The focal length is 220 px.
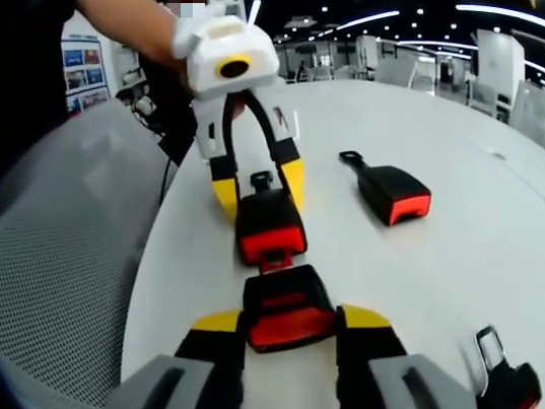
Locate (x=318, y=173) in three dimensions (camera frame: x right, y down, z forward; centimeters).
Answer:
(5.9, -4.1, 27.0)

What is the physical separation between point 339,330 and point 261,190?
0.596 ft

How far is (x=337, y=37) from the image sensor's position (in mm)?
4639

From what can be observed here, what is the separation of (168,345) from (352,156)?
0.973ft

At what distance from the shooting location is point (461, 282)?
0.11 m

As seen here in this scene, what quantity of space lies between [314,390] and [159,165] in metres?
0.39

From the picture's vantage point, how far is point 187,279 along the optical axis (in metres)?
0.16

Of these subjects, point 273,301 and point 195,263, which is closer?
point 273,301

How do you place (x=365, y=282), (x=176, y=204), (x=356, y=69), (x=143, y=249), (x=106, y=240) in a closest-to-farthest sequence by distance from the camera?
(x=365, y=282), (x=106, y=240), (x=143, y=249), (x=176, y=204), (x=356, y=69)

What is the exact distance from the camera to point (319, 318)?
0.327 feet

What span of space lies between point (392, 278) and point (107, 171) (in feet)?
1.10

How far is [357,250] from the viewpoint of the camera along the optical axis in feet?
0.52

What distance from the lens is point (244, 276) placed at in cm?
15.8

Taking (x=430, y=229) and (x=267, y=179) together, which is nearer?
(x=430, y=229)

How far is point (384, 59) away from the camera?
133.7 centimetres

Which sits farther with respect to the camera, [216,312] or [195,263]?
[195,263]

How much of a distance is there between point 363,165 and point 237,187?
0.517 ft

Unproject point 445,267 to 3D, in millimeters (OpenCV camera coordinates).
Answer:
(135, 48, 123)

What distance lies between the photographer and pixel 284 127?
0.638 ft

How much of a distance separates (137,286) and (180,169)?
256 millimetres

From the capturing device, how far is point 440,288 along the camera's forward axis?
110 millimetres

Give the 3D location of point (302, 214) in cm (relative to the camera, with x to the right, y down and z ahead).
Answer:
(3.0, 1.0, 20.7)

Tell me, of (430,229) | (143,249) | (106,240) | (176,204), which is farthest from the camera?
(176,204)
